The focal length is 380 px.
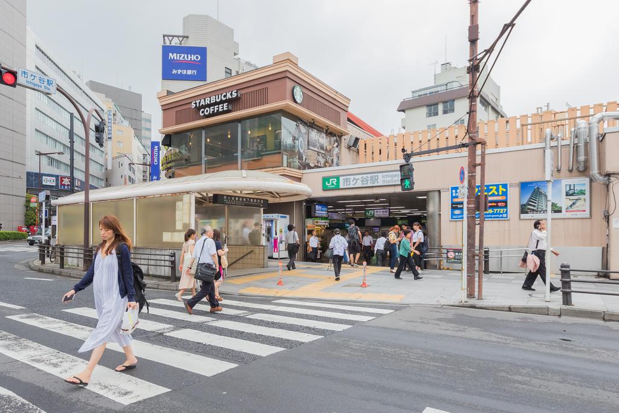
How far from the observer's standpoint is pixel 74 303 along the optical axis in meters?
9.33

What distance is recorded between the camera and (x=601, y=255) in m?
13.8

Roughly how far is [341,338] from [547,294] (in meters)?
5.81

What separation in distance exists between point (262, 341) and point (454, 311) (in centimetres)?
494

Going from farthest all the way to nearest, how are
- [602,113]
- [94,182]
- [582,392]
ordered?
1. [94,182]
2. [602,113]
3. [582,392]

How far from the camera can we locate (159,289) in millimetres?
12070

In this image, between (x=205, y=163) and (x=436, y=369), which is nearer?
(x=436, y=369)

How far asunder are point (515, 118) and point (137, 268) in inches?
676

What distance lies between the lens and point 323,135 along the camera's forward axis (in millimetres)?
23797

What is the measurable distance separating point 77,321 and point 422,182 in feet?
47.8

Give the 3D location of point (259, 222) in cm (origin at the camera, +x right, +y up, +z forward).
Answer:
(-229, -71, 1728)

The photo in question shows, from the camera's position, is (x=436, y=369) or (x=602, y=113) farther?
(x=602, y=113)

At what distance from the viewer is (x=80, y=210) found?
17.4 meters

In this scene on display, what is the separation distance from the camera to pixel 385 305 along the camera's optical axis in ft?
31.6

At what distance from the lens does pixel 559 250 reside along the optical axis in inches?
568

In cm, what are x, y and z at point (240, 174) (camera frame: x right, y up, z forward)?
(-247, 114, 1355)

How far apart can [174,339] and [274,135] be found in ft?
51.7

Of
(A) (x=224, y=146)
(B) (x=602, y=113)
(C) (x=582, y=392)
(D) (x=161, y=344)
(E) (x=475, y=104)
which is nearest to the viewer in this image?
(C) (x=582, y=392)

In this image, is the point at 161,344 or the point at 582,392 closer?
the point at 582,392

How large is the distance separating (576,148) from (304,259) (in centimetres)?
1355

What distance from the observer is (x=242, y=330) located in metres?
6.83

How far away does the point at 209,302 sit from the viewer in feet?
29.2

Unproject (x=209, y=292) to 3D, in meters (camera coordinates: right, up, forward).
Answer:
(-2.16, -1.87, 8.22)
